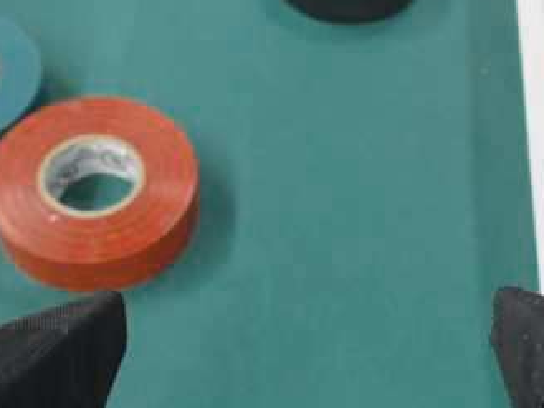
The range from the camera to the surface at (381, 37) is 43.8 cm.
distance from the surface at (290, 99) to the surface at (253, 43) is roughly 3.3 cm
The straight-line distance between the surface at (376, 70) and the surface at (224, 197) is 8.6 cm.
